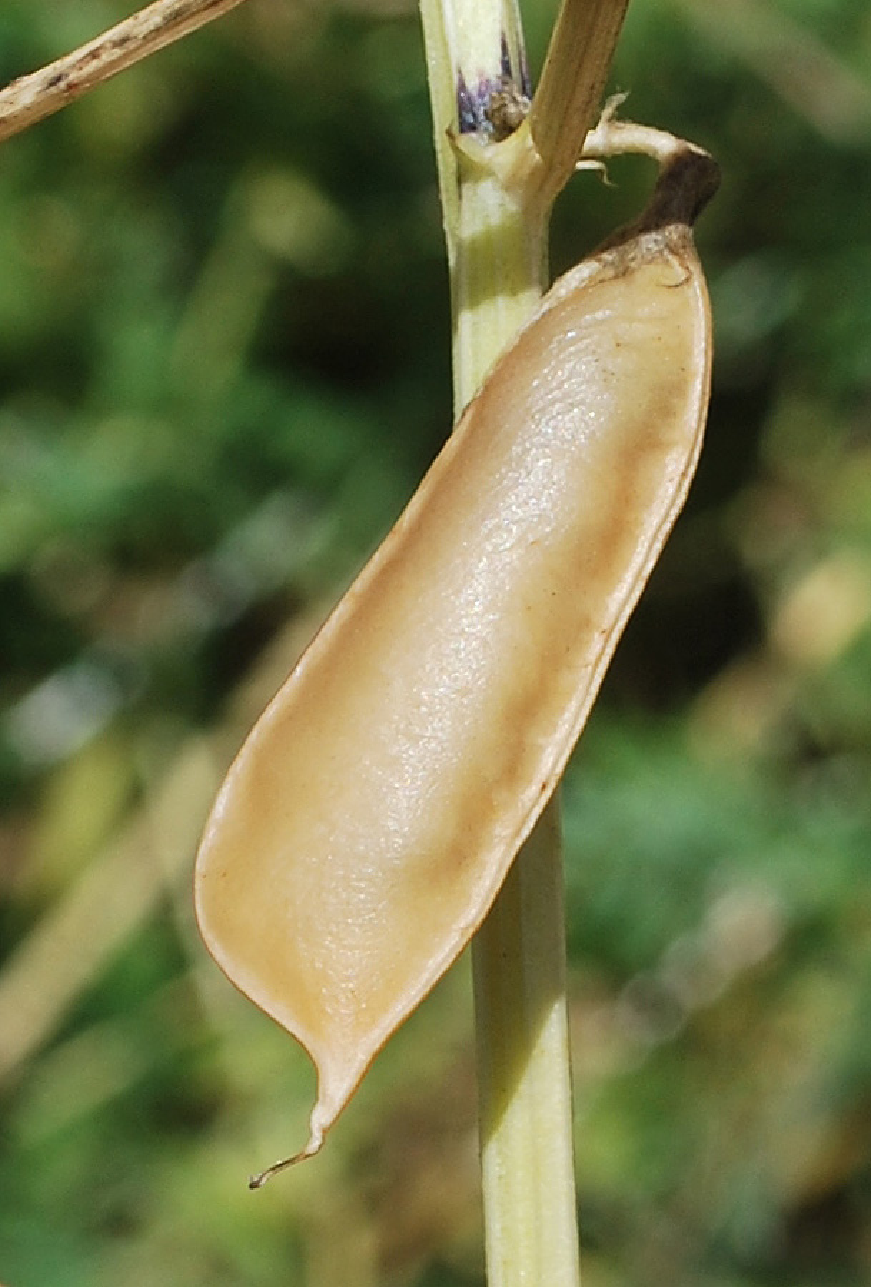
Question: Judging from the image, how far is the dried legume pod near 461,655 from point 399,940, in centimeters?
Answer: Approximately 0.9 cm.

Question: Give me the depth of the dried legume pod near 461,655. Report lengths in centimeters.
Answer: That's 8.6 cm.

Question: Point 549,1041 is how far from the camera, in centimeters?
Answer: About 8.6 cm.

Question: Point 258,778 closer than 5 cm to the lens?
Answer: no

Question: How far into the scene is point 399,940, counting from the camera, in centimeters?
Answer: It's about 8.4 cm away.

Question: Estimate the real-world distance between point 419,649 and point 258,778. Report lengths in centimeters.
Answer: About 0.6 cm, straight-line.

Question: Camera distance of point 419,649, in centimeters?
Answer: It's roughly 8.6 cm from the lens.

